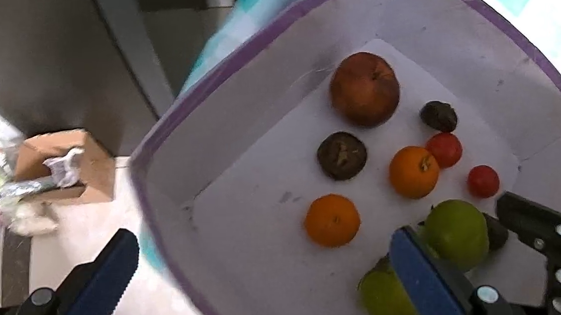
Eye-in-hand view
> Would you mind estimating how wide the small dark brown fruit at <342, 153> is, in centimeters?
4.0 centimeters
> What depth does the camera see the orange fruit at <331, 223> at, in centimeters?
21.0 centimeters
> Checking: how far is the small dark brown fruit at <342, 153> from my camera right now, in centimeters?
23.8 centimeters
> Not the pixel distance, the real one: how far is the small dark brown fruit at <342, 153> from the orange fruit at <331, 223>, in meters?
0.058 meters
